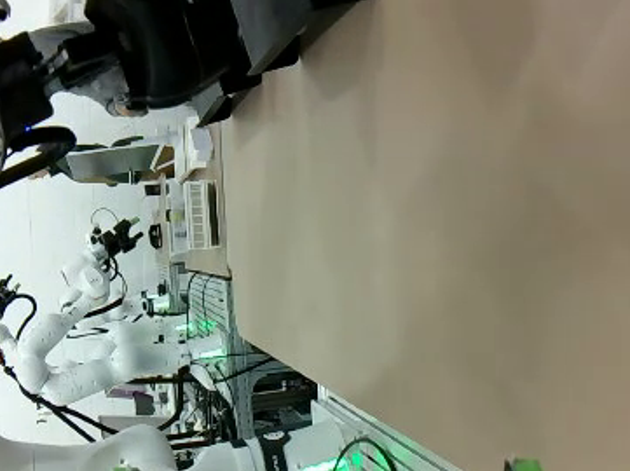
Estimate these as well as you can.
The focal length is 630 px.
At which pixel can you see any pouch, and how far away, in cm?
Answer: I can't spot any pouch.
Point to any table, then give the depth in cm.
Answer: (578,227), 31.7 cm
